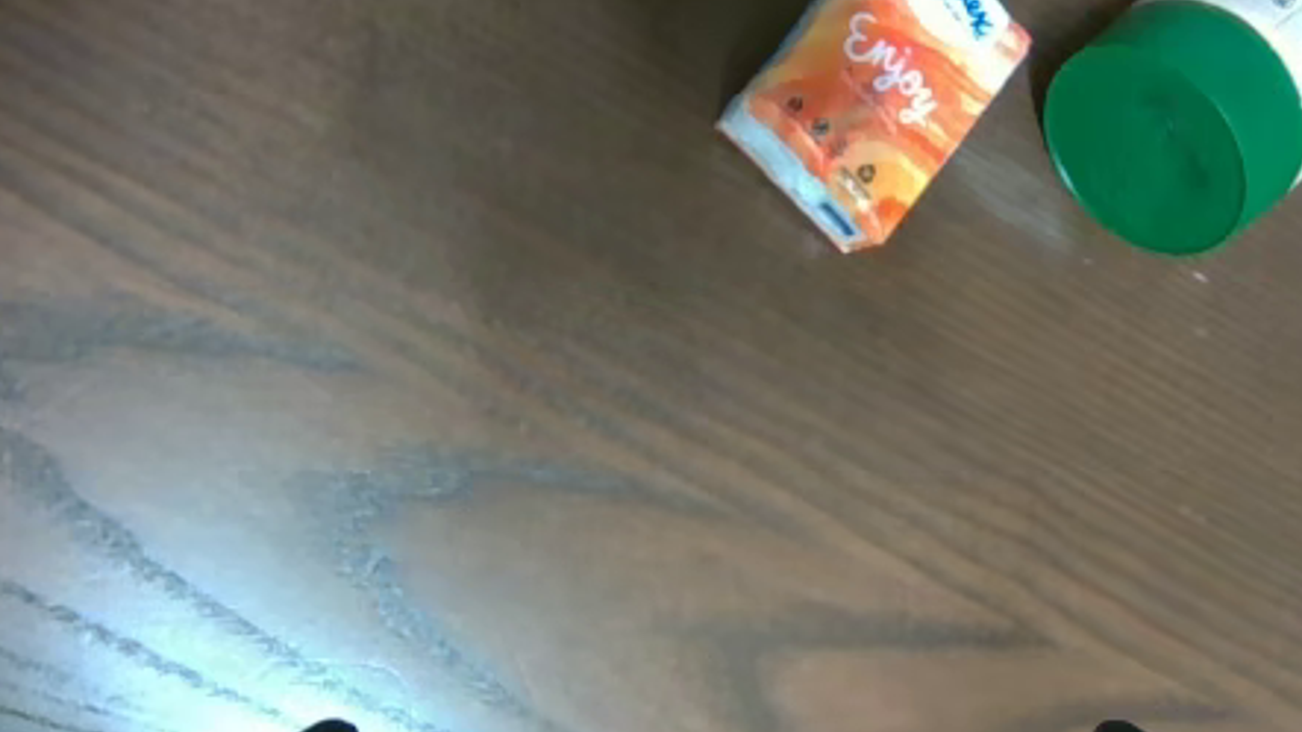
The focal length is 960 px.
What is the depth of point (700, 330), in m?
0.261
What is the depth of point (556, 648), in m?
0.254
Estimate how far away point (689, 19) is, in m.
0.255
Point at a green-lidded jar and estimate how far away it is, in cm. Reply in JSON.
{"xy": [1253, 63], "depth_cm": 23.2}
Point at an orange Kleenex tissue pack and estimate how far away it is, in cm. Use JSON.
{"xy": [856, 113], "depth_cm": 23.8}
